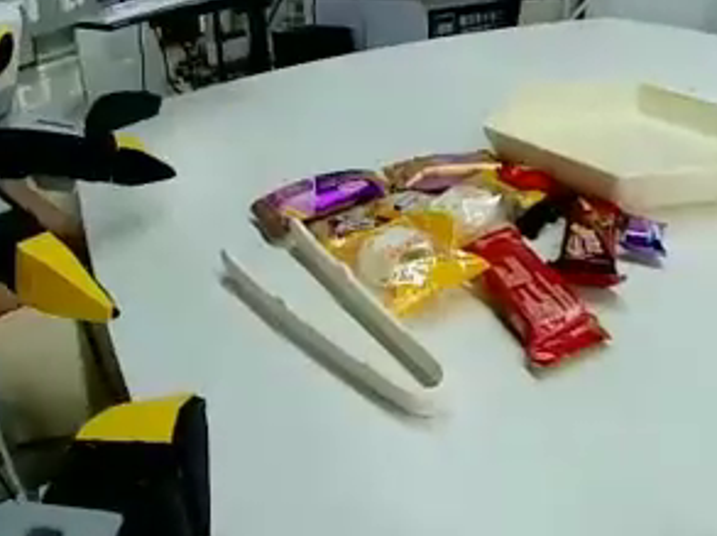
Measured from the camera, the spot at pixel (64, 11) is four thousand three hundred sixty-two millimetres away.
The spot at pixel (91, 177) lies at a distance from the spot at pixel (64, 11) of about five thousand six hundred fifty-three millimetres.
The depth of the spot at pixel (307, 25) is two thousand seven hundred twenty-eight millimetres.
